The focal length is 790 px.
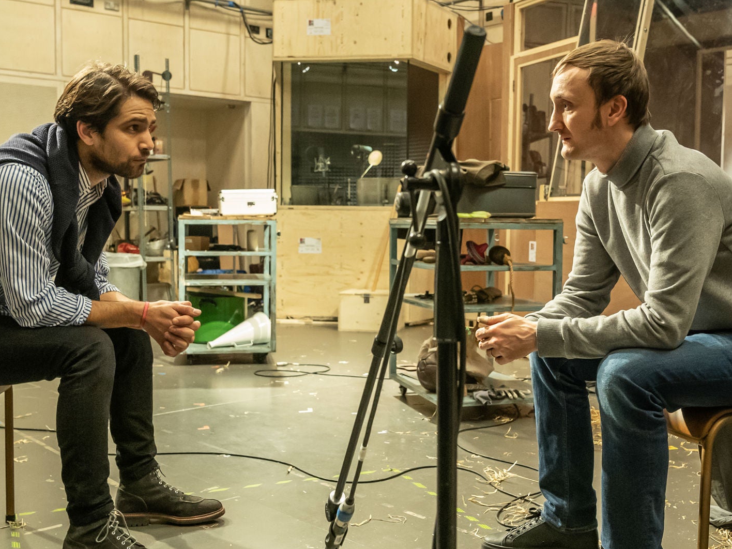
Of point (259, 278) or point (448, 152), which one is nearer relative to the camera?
point (448, 152)

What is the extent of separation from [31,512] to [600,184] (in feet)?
6.10

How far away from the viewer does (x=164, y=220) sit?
8.71 metres

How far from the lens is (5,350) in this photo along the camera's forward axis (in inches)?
73.0

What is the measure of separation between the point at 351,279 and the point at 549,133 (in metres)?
2.03

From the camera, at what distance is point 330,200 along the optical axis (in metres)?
6.83

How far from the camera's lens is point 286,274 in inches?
265

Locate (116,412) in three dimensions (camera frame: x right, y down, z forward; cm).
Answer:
(-69, 38, 221)

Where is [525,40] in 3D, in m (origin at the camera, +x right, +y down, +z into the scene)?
(1.28, -1.87, 6.30)

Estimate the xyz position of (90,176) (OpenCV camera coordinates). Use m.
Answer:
(-0.72, -0.26, 2.09)

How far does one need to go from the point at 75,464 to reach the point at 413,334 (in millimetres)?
4571

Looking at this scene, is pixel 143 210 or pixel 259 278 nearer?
pixel 259 278

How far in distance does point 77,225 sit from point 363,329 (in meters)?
4.32

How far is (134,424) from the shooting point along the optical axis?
2218 mm

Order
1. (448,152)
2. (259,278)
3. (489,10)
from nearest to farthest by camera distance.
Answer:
(448,152)
(259,278)
(489,10)

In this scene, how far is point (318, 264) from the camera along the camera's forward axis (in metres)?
6.72

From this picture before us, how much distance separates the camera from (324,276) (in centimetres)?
670

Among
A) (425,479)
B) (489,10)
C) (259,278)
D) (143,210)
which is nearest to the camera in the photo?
(425,479)

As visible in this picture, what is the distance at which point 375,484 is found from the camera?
2.56 metres

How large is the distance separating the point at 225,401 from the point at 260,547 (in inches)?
69.6

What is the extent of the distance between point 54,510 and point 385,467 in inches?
42.0

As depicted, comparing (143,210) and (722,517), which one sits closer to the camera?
(722,517)

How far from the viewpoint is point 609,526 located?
165 centimetres
